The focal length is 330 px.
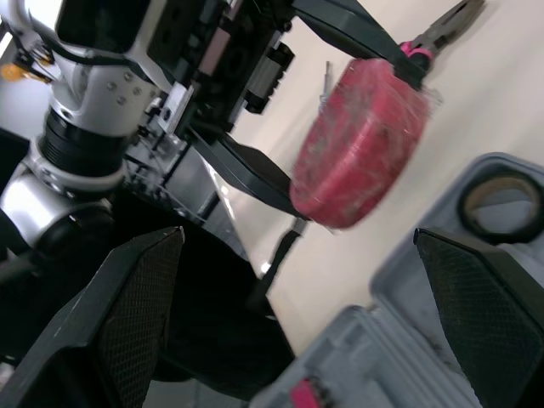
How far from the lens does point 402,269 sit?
21.6 cm

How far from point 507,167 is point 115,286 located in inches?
8.45

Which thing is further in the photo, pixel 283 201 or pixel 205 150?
pixel 205 150

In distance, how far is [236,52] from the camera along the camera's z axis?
0.499 ft

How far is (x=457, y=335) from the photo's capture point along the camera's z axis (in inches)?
3.14

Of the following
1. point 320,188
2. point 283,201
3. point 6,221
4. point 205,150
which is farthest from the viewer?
point 6,221

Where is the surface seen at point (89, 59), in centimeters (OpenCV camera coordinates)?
(-10.9, -8.7, 19.4)

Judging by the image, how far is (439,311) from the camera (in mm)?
90

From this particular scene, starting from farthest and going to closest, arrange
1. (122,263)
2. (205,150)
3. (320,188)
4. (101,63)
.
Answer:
(101,63)
(205,150)
(320,188)
(122,263)

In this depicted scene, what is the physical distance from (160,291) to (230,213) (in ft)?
1.208

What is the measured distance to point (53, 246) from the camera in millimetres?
251

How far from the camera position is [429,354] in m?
0.179

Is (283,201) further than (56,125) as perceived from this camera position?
No

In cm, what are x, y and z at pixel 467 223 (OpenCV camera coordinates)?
(11.2, 1.0, 19.1)

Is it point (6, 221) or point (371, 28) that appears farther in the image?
point (6, 221)

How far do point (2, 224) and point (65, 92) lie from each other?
0.119 metres

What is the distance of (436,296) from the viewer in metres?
0.092

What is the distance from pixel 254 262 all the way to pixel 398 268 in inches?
7.21

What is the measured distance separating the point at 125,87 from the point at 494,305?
22.7 cm

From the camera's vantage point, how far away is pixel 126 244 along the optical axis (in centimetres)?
8.1

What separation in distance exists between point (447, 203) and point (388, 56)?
132 mm

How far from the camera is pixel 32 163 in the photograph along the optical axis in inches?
9.73

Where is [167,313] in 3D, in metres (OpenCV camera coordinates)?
(-0.028, 0.028, 0.088)
